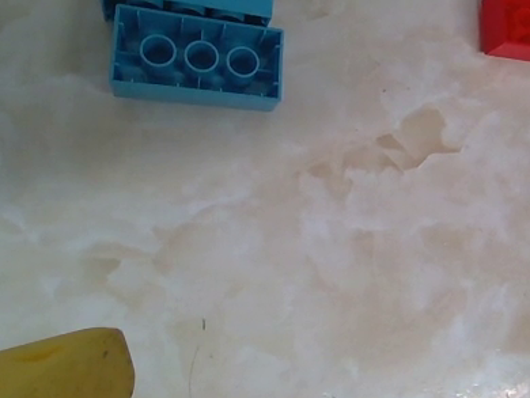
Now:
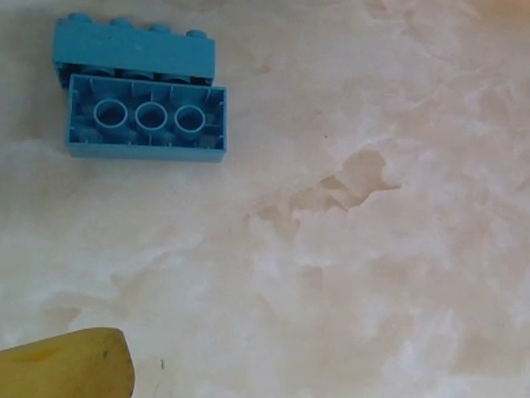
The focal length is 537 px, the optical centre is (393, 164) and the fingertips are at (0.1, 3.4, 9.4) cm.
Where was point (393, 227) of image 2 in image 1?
[450, 193]
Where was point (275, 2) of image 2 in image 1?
out of view
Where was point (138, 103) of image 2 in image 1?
[188, 41]
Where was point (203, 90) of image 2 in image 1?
[258, 30]
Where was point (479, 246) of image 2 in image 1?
out of view
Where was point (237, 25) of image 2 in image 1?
out of view
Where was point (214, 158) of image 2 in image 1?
[265, 107]
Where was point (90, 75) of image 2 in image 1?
[137, 6]
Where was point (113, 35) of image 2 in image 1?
out of view
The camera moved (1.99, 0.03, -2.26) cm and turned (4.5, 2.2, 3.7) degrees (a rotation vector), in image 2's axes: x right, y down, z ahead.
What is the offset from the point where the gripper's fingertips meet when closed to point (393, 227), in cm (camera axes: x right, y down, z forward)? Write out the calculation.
Same point in image 1: (450, 193)
Lens distortion: small
With the camera's turn undone = (450, 193) rotated by (-4.5, -2.2, -3.7) degrees = (433, 232)
Shift in x = 433 - 393 = 40 px
Pixels from centre = 433 - 393 = 40 px
Depth = (focal length × move right - pixels from centre × move ahead) / shift = (537 × 1.99 - 40 × (-2.26)) / 40 = (1068.63 - (-90.4)) / 40 = 1159.03 / 40 = 29.0 cm
Right of the camera = (x - centre x) × depth / focal length = (393 - 393) × 29.0 / 537 = 0.0 cm
Down from the camera = (y - centre y) × depth / focal length = (227 - 164) × 29.0 / 537 = 3.4 cm
Offset = (right, down, depth) - fingertips = (0.0, 3.4, 29.0) - (0.1, 3.4, 9.4) = (-0.1, 0.0, 19.6) cm
Would the fingertips close on that exact spot? no
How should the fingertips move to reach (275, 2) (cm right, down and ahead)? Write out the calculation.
Same point in image 1: out of view, so can't triangulate
Depth by eye ≈ 29.6 cm
Right of the camera = (x - centre x) × depth / focal length = (275 - 393) × 29.6 / 537 = -6.5 cm
Down from the camera = (y - centre y) × depth / focal length = (2 - 164) × 29.6 / 537 = -8.9 cm
Offset = (right, down, depth) - fingertips = (-6.5, -8.9, 29.6) - (0.1, 3.4, 9.4) = (-6.6, -12.3, 20.2) cm
Would the fingertips close on that exact spot? no
